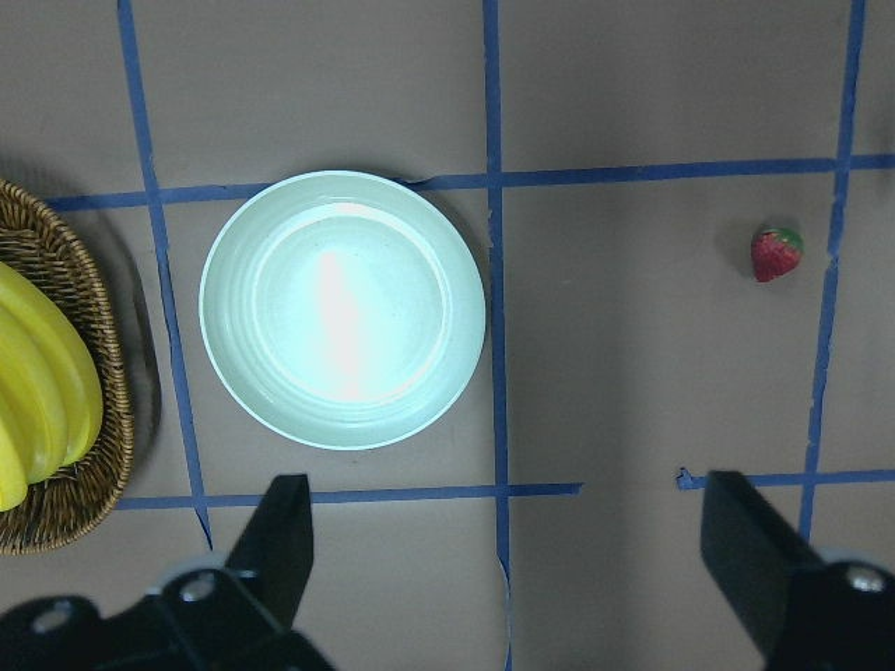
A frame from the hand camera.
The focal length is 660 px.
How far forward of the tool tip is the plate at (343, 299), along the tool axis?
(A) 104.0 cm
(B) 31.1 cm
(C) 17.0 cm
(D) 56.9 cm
B
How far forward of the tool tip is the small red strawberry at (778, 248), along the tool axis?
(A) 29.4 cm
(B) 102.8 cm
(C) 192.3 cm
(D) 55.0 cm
A
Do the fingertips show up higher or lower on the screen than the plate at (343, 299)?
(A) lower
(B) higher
A
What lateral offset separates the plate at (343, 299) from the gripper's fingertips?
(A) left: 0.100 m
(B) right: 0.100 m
A
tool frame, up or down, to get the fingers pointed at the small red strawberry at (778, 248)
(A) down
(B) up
B
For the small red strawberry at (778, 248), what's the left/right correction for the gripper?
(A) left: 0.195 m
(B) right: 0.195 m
B
